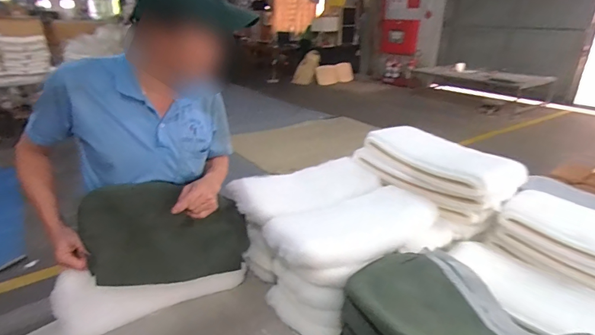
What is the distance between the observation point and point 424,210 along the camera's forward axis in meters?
1.048

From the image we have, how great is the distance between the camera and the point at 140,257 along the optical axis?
0.897 m

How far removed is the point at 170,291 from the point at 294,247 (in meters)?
0.385

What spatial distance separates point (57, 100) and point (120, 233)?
1.108ft

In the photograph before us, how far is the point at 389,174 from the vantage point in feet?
3.940

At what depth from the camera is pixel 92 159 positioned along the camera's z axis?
2.935ft

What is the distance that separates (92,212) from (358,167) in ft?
2.631

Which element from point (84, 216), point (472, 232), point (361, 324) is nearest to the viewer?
point (361, 324)

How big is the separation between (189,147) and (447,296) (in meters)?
0.699

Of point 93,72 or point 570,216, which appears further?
point 570,216

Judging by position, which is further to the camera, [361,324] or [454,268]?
[454,268]

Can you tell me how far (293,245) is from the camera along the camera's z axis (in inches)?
33.01

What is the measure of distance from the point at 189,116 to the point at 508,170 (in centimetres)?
85.2

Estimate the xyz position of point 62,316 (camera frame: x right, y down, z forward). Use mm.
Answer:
(-556, 354, 842)

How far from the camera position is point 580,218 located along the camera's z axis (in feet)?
3.292

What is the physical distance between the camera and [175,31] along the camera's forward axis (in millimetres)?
823

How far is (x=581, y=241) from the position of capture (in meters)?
0.946

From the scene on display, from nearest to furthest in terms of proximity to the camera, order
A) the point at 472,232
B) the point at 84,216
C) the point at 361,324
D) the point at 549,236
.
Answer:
the point at 361,324
the point at 84,216
the point at 549,236
the point at 472,232

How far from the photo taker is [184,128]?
0.944 meters

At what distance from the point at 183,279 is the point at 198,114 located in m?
0.445

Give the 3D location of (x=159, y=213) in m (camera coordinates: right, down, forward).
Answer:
(-0.350, 0.116, 0.912)

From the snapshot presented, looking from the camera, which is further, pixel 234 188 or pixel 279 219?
pixel 234 188

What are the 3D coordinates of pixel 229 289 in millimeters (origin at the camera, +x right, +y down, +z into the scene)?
(-199, 356, 1061)
